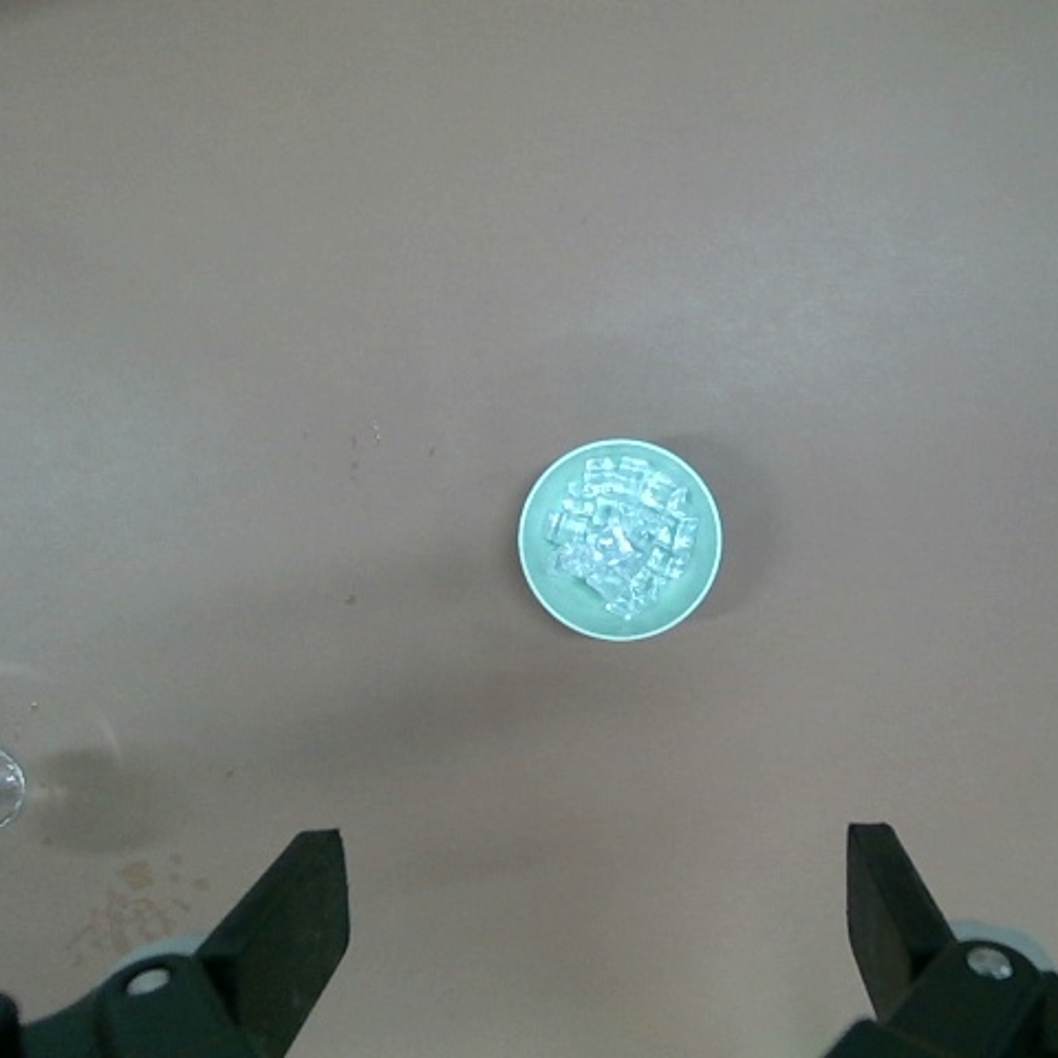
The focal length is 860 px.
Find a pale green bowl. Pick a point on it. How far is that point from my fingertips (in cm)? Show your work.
Where the fingertips would meet: pixel (597, 843), depth ≈ 16.4 cm
Pale green bowl: pixel (534, 554), depth ≈ 58.1 cm
Ahead = object depth - fingertip depth = 58.1 - 16.4 = 41.7 cm
Right of the fingertips ≈ -7.0 cm
Down from the fingertips ≈ -4.5 cm
Total distance = √(ahead² + right² + down²) = √(41.7² + (-7.0)² + (-4.5)²) = 42.5 cm
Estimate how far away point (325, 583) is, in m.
0.619
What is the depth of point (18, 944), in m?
0.656
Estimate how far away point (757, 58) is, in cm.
57.3
